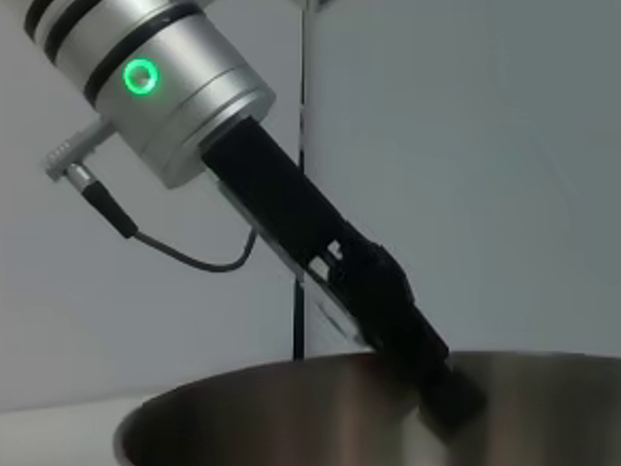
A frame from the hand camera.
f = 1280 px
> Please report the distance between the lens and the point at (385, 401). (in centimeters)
About 51.8 centimeters.
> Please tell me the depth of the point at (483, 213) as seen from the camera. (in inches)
Roughly 34.6 inches from the viewpoint.
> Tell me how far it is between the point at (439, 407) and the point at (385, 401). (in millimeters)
It's about 22 millimeters.
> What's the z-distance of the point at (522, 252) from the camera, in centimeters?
Depth: 84.8 centimeters.
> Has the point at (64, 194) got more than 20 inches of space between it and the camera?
Yes
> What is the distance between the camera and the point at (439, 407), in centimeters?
It's roughly 51.1 centimeters from the lens.
